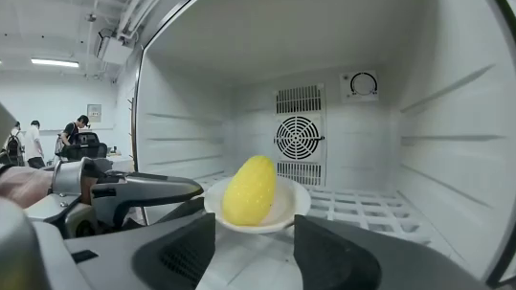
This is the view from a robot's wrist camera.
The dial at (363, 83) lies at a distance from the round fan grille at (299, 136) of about 14.8cm.
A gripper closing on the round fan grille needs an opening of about 8.2cm.
